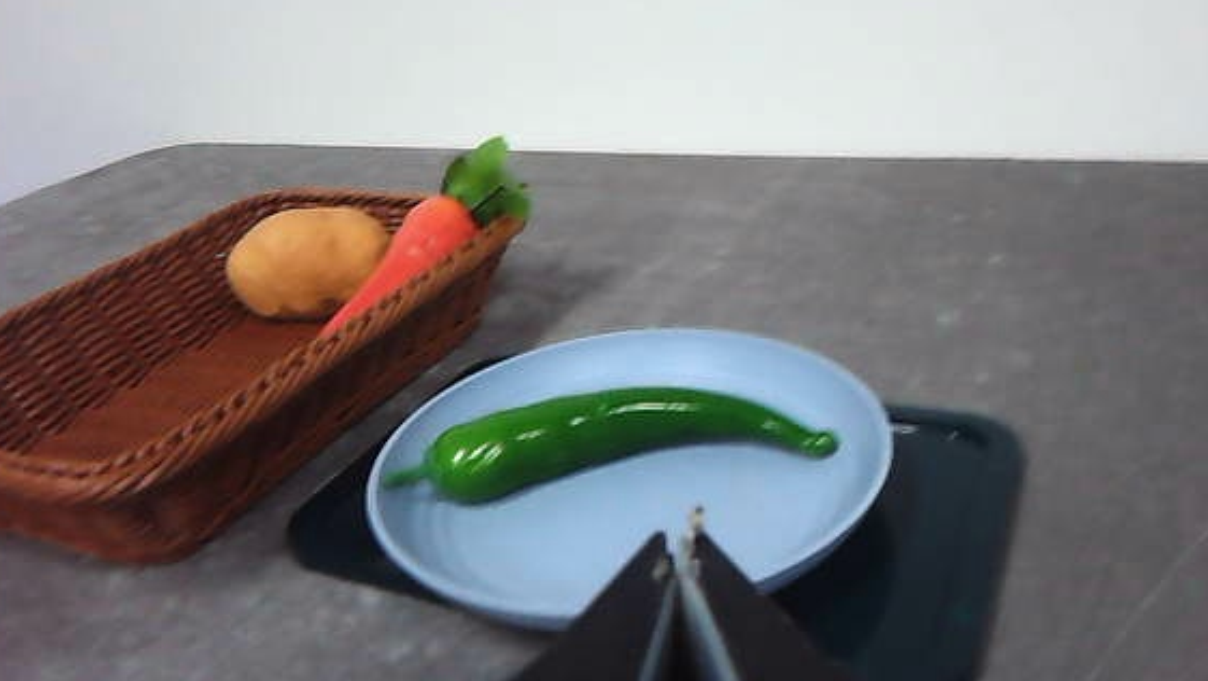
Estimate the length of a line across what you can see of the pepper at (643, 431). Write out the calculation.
Real span: about 14.6 cm
Edges: (422, 461), (783, 413)
Apparent span = sqrt((783 - 422)^2 + (461 - 413)^2) = 364 px
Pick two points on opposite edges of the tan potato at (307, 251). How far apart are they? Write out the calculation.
Real span: about 5.8 cm
Edges: (307, 210), (307, 317)
Apparent span = 317 - 210 = 107 px
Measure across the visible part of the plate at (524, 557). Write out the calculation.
Real span: about 19.2 cm
Edges: (370, 518), (889, 427)
Apparent span = sqrt((889 - 370)^2 + (518 - 427)^2) = 527 px
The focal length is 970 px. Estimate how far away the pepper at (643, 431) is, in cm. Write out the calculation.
Depth = focal length * real span / apparent span = 970 * 14.6 / 364 = 38.9 cm
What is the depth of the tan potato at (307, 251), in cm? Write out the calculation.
Depth = focal length * real span / apparent span = 970 * 5.8 / 107 = 52.6 cm
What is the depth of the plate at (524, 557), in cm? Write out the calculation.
Depth = focal length * real span / apparent span = 970 * 19.2 / 527 = 35.3 cm
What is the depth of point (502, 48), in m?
0.82
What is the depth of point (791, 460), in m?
0.40
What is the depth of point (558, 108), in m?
0.83
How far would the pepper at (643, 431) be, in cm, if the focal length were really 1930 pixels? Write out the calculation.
Depth = focal length * real span / apparent span = 1930 * 14.6 / 364 = 77.4 cm
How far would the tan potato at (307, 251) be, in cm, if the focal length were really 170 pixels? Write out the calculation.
Depth = focal length * real span / apparent span = 170 * 5.8 / 107 = 9.2 cm
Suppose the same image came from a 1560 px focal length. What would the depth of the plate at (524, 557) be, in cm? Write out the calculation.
Depth = focal length * real span / apparent span = 1560 * 19.2 / 527 = 56.8 cm
